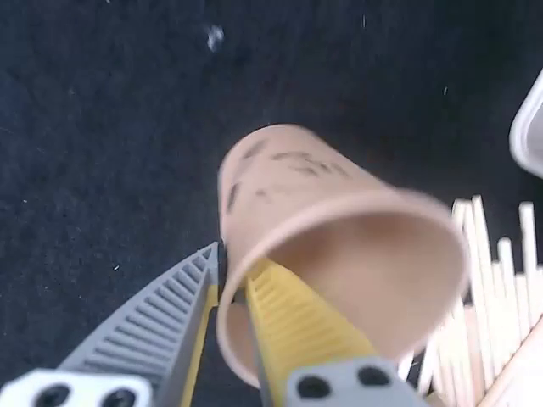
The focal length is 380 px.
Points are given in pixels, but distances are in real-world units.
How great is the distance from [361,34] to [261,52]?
0.143 ft

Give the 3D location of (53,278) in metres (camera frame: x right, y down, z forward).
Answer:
(-0.104, 0.040, 0.194)

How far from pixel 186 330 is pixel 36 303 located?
14.4cm

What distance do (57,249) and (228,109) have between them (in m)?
0.108

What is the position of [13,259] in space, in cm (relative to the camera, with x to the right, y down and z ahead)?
(-12.2, 3.0, 19.1)

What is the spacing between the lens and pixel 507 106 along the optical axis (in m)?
0.177

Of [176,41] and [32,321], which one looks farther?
[32,321]

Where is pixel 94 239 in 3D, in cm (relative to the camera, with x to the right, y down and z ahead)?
(-8.1, 2.0, 18.9)

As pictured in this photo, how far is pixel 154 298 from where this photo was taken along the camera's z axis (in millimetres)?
102

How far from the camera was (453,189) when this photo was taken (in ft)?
0.614

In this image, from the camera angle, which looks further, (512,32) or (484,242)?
(484,242)

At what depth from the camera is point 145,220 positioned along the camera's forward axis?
18.7 centimetres

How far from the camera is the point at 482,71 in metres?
0.172

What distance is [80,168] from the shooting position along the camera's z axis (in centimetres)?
18.0

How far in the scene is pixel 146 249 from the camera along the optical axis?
19.1cm

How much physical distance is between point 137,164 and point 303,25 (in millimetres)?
96

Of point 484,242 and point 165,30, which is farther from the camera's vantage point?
point 484,242

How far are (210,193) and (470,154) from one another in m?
0.124

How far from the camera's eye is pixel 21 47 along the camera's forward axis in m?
0.165

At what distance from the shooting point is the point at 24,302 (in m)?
0.197

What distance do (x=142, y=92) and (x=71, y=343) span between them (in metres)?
0.136
